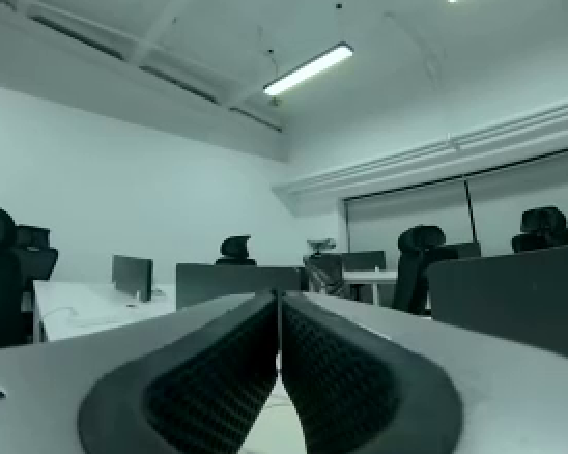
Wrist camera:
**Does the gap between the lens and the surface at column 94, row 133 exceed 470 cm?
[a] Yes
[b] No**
b

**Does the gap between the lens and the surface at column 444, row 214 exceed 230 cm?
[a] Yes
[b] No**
a

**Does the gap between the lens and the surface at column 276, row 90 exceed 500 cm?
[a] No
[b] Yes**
a

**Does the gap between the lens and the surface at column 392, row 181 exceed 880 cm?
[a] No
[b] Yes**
a

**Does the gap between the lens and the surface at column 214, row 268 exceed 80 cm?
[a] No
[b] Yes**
b

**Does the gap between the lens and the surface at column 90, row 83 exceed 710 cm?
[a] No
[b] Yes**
a

